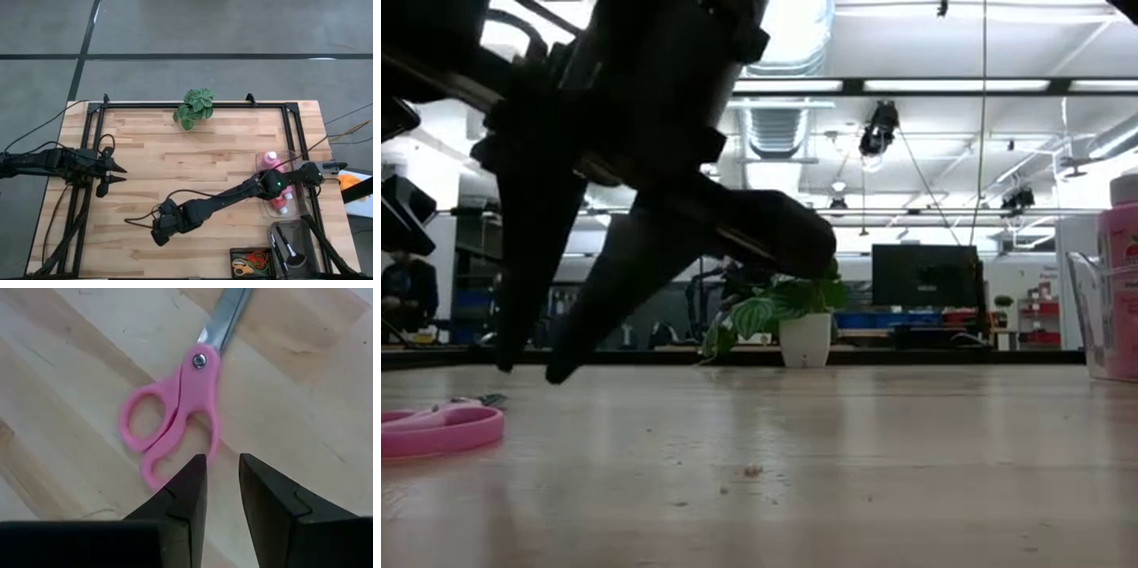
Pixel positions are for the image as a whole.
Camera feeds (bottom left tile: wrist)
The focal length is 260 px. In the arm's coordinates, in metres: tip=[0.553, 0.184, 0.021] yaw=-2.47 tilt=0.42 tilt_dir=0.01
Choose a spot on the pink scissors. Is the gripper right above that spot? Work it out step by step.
Pink scissors: pixel (181, 402)
Where the gripper would land: (238, 457)
Gap right in the image ~ -0.028 m
Gap up in the image ~ 0.027 m
Image right, in the arm's axes = (cos(yaw), sin(yaw)) = (cos(-2.47), sin(-2.47)) = (-0.783, -0.622)
Image up, in the arm's axes = (-sin(yaw), cos(yaw)) = (0.622, -0.783)
Move = gap right * image right + gap up * image up = -0.028 * (-0.783, -0.622) + 0.027 * (0.622, -0.783) = (0.039, -0.004) m
Goal = tip + move = (0.553, 0.184) + (0.039, -0.004) = (0.592, 0.180) m
Distance to move = sqrt(0.039**2 + (-0.004)**2) = 0.039 m
Lined up (within 0.02 m)? 0.039 >= 0.02, so no
